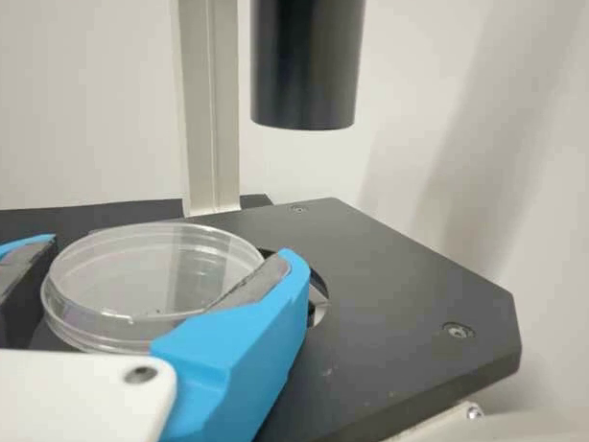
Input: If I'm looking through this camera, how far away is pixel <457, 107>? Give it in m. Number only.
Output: 0.378
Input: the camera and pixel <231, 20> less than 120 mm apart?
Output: no
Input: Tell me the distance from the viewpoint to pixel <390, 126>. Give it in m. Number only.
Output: 0.447
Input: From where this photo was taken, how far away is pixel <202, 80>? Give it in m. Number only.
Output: 0.273
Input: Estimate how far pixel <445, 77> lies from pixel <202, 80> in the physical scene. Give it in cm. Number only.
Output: 22.9
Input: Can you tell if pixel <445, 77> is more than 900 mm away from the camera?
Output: no
